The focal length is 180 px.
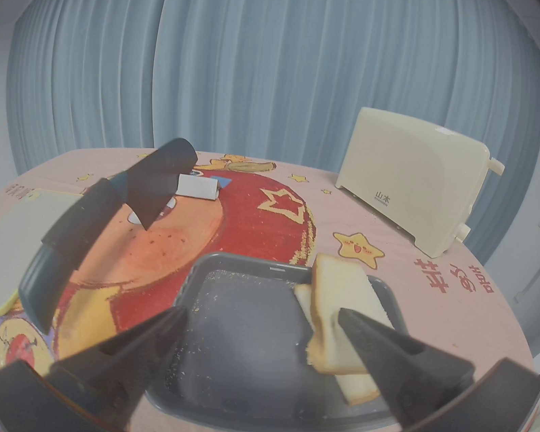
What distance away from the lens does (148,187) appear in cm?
15.2

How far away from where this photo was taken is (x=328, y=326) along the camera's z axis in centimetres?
8.5

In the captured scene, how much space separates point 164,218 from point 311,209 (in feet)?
0.615

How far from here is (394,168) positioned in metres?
0.225

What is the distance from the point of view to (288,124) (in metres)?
0.815

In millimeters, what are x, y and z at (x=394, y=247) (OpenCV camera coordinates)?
(160, 39, 197)

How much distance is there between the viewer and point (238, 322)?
0.318ft

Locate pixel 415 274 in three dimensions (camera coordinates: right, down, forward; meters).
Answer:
(0.164, 0.064, 0.159)

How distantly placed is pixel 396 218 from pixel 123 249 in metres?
0.338

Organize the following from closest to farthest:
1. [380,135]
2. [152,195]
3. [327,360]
1. [327,360]
2. [152,195]
3. [380,135]

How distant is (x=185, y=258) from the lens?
0.450ft

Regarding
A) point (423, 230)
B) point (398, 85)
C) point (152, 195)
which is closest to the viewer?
point (152, 195)

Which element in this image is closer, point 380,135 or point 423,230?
point 423,230

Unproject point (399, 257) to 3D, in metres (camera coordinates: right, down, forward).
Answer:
(0.156, 0.048, 0.182)

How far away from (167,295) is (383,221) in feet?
0.975

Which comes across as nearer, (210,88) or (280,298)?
(280,298)

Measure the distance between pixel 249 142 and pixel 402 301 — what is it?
90.7cm

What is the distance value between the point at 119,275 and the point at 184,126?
96.4 centimetres

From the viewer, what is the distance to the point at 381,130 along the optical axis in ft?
0.772

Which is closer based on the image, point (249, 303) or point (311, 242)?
point (249, 303)

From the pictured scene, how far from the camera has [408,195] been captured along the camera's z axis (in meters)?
0.211

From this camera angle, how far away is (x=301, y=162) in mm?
910

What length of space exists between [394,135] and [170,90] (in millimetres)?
1026
